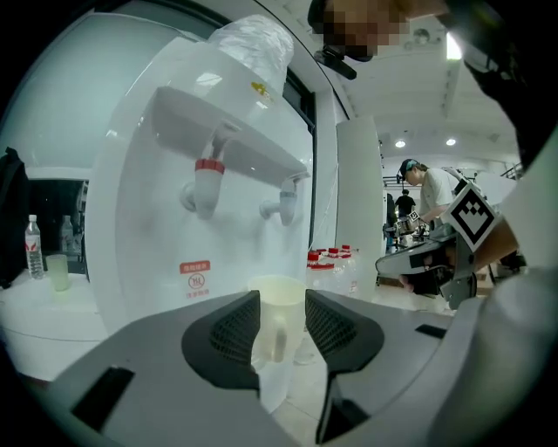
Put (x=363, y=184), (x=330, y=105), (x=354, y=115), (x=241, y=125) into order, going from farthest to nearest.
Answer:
(x=354, y=115)
(x=330, y=105)
(x=363, y=184)
(x=241, y=125)

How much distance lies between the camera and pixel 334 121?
127.6cm

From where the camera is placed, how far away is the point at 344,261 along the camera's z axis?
2.393 ft

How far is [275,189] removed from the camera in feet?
0.72

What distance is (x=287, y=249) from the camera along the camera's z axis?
0.24 meters

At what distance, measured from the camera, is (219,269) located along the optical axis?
0.473ft

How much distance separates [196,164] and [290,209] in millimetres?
121

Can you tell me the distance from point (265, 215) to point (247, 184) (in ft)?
0.18

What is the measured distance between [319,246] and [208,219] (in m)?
1.30

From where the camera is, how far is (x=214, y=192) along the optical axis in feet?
0.32

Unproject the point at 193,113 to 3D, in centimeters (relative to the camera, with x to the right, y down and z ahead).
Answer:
(-8.7, -11.1, 9.5)

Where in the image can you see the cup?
(281, 328)

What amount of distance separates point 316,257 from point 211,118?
23.17 inches

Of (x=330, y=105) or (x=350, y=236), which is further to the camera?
(x=330, y=105)

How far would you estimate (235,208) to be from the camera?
163 millimetres

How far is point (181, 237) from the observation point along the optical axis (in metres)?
0.11

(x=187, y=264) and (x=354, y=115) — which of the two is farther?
(x=354, y=115)

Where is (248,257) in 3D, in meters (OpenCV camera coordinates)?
(-0.044, 0.047, 0.178)
